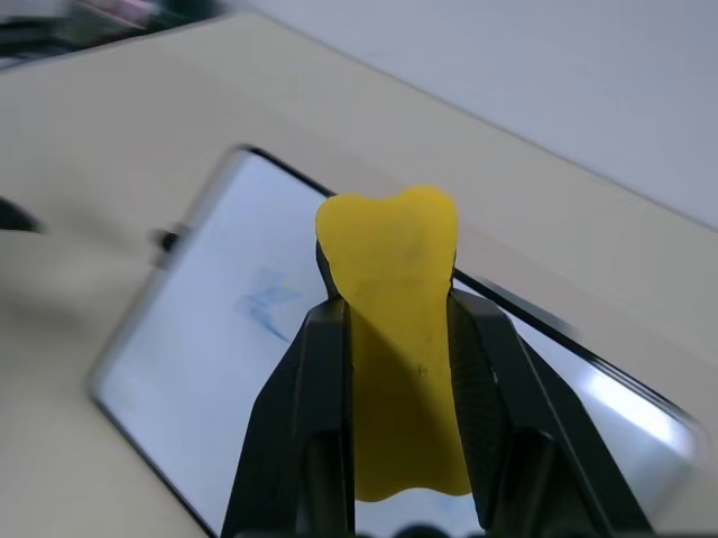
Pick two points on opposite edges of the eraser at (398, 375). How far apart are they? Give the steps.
Actual span ≈ 6.4 cm
Opposite edges: (385, 199), (407, 487)
Span in pixels = √((407 − 385)² + (487 − 199)²) = 289 px
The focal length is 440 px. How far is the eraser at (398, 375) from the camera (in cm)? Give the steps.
Depth = focal length × actual span ÷ span in pixels = 440 × 6.4 ÷ 289 = 9.7 cm
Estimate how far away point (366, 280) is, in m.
0.095
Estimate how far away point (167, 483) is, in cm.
26.9
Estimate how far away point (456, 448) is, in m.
0.092
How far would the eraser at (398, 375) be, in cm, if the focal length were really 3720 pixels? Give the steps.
Depth = focal length × actual span ÷ span in pixels = 3720 × 6.4 ÷ 289 = 82.4 cm
